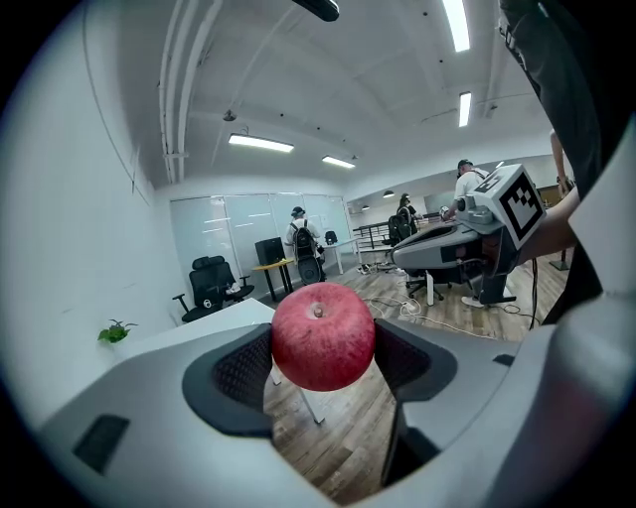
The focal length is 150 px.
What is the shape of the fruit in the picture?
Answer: The fruit is round.
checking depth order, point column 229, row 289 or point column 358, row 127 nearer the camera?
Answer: Point column 229, row 289
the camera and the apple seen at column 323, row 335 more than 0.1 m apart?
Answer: No
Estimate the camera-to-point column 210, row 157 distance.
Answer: 2.44 m
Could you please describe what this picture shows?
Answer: A gripper holds a red apple between its dark padded jaws in a bright room with a wooden floor, where several people, office chairs and tables are visible in the background.
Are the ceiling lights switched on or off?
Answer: The ceiling lights are switched on.
